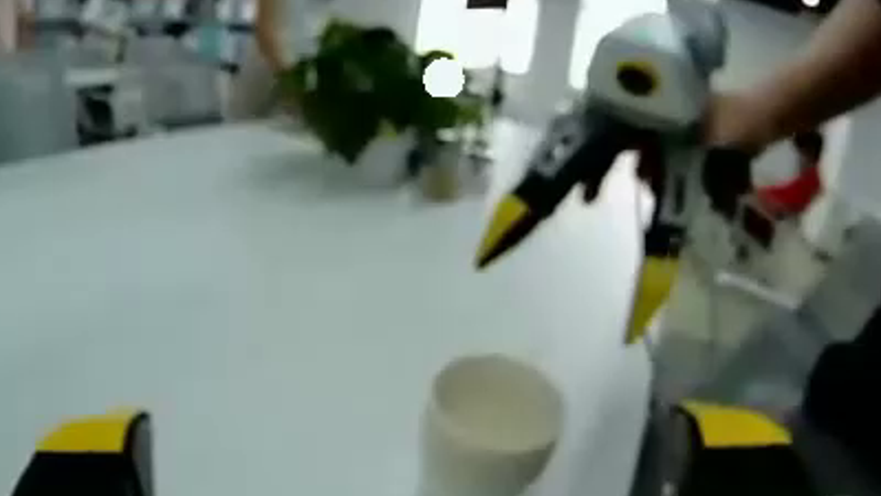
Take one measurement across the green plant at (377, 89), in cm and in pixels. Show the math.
True span: about 26.5 cm
Edges: (316, 132), (434, 51)
Span in the image = sqrt((434 - 316)^2 + (132 - 51)^2) = 143 px
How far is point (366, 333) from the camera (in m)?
0.45
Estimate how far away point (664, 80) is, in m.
0.22
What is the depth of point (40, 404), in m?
0.27
